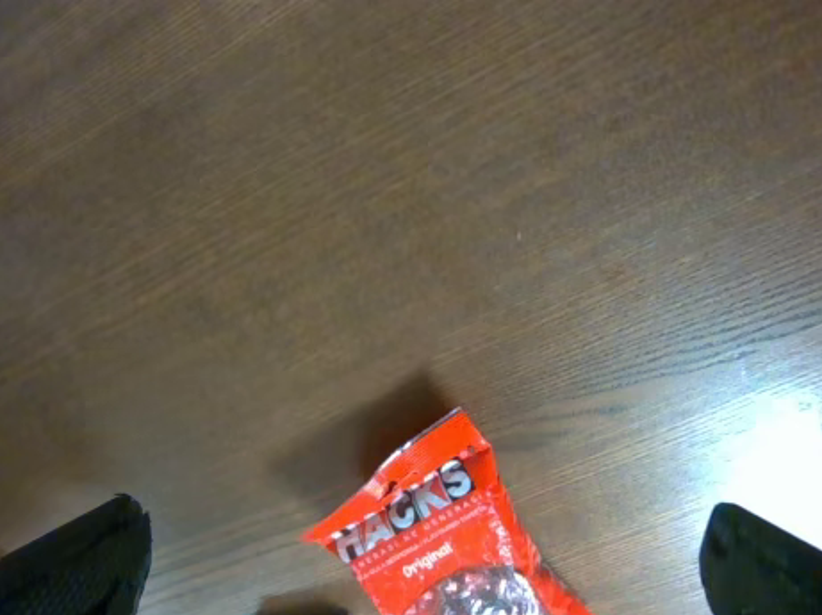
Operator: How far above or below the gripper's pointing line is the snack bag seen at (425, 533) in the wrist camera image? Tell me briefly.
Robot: 16.5cm down.
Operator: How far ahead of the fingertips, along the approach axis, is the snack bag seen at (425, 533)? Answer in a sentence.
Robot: It's 16.5cm.
